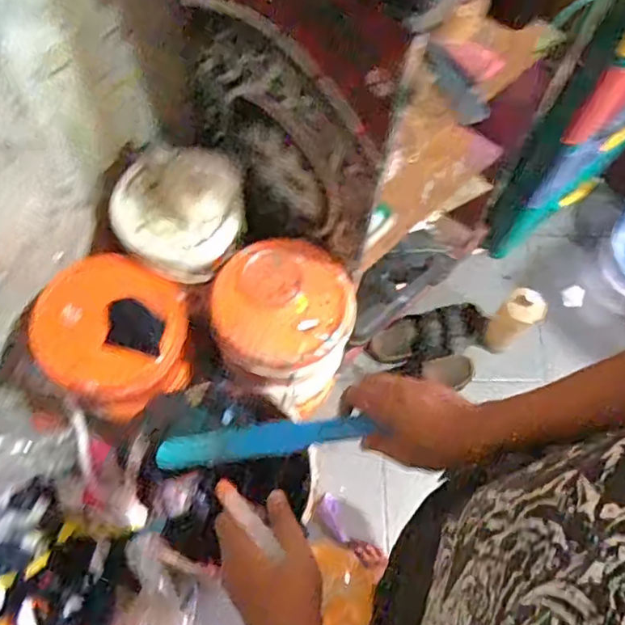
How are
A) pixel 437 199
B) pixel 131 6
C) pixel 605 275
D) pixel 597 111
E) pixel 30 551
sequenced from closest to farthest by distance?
pixel 131 6, pixel 30 551, pixel 597 111, pixel 437 199, pixel 605 275

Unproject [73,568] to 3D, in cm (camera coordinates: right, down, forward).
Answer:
(-36.4, 39.0, 91.7)

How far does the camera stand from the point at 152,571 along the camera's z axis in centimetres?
95.1

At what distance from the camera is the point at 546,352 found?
1.435 meters

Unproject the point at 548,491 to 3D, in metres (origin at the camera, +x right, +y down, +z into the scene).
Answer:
(0.124, 0.095, 0.320)

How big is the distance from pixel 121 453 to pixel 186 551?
20.7 centimetres

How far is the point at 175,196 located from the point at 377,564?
33.36 inches

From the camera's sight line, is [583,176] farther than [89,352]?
Yes

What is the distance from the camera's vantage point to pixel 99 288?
3.140ft

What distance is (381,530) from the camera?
1.317 meters

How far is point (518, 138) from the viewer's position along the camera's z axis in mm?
1236

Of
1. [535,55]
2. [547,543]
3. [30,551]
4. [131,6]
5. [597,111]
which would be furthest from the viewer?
[597,111]

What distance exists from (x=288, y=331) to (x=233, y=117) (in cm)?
33.0

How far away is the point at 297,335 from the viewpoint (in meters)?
0.938

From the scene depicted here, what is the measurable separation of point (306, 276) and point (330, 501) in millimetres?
568

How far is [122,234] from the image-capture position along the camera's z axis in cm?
92.5

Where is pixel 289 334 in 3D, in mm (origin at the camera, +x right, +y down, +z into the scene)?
(-35, 34, 933)

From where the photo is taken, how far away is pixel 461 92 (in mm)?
909

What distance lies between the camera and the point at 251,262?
37.74 inches

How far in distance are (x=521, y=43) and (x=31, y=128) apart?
755 mm

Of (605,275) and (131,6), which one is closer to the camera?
(131,6)

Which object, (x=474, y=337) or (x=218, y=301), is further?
(x=474, y=337)

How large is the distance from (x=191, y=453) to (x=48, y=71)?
2.112 ft
